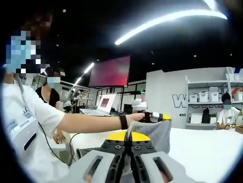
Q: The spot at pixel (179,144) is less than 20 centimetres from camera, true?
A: No.
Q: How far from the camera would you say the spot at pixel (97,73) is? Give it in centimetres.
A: 97.5
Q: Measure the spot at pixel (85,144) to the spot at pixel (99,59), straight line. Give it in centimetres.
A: 319.3
